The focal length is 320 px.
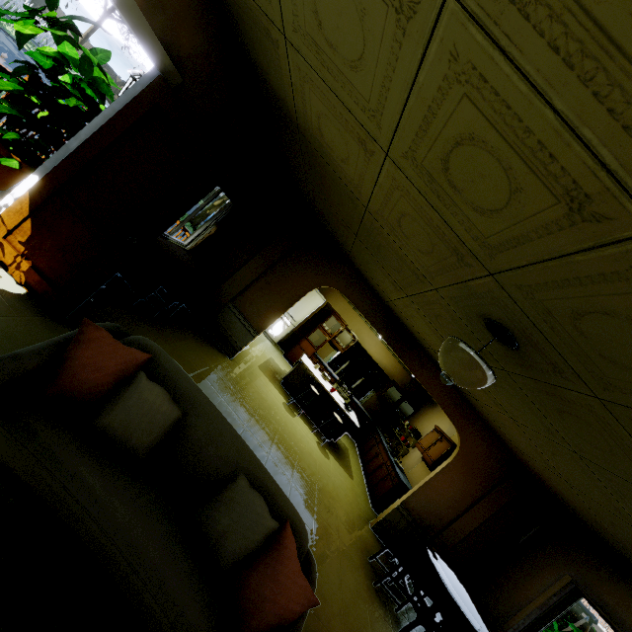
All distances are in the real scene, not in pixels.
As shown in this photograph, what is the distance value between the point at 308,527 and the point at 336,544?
623 mm

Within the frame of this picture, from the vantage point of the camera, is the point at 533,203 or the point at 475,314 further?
the point at 475,314

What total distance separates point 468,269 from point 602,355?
87 cm

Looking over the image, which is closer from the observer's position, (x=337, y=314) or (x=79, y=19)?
(x=79, y=19)

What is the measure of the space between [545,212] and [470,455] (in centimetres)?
564

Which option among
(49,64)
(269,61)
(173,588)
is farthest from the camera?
(49,64)

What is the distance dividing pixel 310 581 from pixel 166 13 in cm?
399

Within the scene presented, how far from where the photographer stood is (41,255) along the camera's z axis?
2.75m

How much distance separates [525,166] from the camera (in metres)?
1.21

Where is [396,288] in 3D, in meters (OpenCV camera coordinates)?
(1.06, -0.36, 4.18)

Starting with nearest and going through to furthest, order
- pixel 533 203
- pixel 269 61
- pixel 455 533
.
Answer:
1. pixel 533 203
2. pixel 269 61
3. pixel 455 533

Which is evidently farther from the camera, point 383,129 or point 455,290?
point 455,290

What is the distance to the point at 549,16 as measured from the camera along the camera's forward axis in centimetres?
83

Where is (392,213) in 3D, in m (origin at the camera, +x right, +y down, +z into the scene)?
(0.62, -0.83, 2.57)

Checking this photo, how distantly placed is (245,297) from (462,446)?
4.81m

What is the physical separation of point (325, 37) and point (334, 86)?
285 mm

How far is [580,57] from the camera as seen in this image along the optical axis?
840mm

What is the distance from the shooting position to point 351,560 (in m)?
4.24

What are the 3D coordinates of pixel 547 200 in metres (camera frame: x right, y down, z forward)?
(0.91, -0.45, 1.24)

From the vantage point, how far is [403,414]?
416 inches

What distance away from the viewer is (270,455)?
4.43 meters

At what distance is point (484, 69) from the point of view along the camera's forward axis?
1.08 metres

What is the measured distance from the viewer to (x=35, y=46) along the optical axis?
51.7ft
